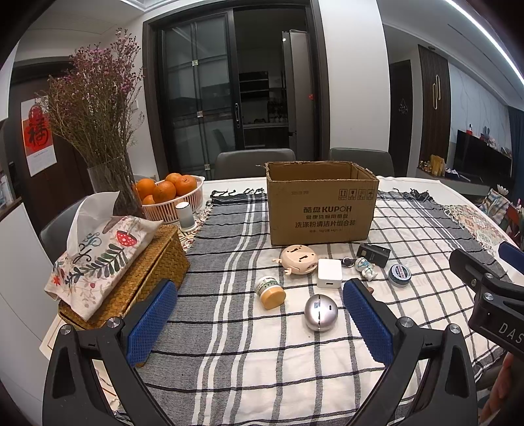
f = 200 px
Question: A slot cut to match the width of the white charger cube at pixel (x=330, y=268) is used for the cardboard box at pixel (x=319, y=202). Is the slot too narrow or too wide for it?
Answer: Too narrow

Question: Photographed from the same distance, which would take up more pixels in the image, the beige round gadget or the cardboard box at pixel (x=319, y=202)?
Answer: The cardboard box

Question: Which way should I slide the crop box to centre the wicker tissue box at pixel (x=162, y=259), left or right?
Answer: Left

